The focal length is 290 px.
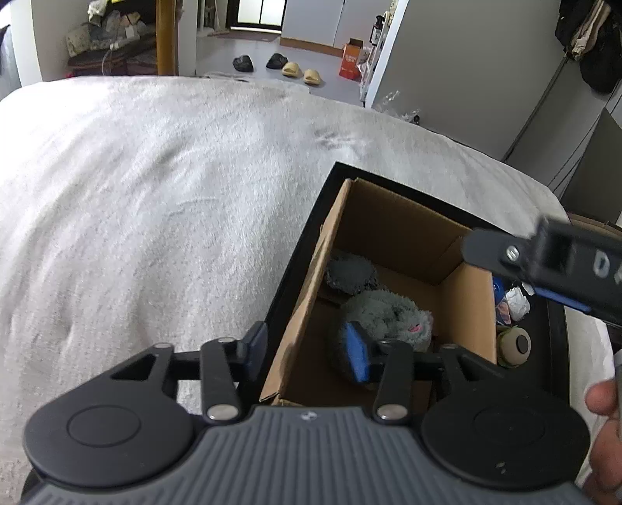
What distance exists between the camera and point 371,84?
140.8cm

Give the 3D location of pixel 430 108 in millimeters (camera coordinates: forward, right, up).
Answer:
(1291, 659, 805)

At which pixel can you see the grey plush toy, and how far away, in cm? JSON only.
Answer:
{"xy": [389, 313], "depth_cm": 21.8}

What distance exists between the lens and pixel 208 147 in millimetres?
407

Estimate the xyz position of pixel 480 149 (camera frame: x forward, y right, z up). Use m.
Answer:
(1.419, 1.037, 0.660)

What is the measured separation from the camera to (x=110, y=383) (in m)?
0.06

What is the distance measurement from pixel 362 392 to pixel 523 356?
209 millimetres

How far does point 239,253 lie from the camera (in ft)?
0.98

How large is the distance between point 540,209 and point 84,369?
2.723 feet

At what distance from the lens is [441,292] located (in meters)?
0.30

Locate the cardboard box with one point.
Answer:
(307,295)

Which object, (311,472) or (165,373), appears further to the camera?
(165,373)

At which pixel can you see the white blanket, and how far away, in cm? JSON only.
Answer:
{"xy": [156, 194], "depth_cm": 33.4}

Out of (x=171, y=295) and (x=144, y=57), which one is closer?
(x=171, y=295)

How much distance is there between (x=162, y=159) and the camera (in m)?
0.38

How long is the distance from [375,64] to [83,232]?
1.66 metres

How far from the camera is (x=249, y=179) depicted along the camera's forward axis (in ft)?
1.23

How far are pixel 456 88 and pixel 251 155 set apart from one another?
53.47 inches

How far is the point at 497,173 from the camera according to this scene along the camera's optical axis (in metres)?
0.53

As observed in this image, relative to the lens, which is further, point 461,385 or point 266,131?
point 266,131
